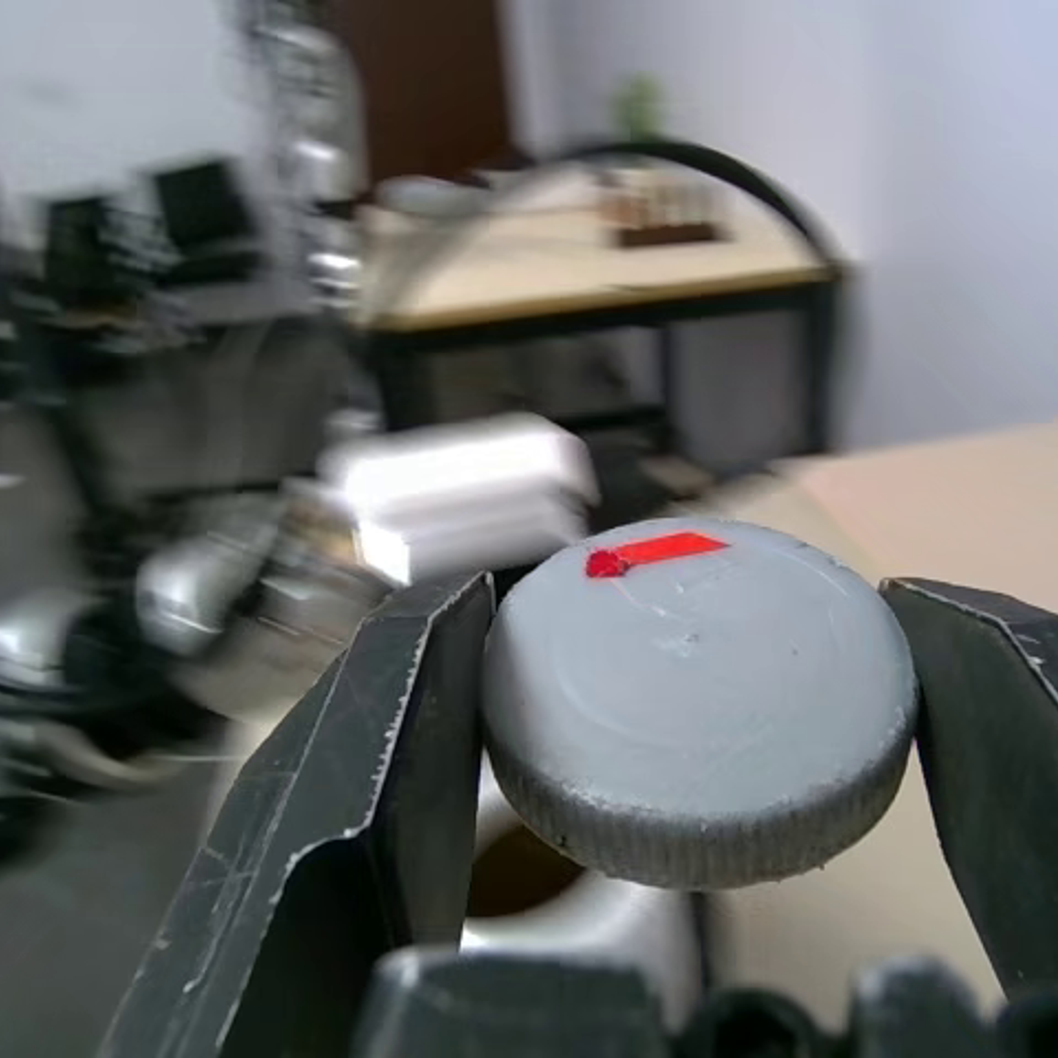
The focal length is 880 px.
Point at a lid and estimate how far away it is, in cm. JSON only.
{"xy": [697, 695], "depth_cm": 8.7}
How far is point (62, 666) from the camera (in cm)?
28.1
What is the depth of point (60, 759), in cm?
29.2
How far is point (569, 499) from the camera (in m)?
0.149
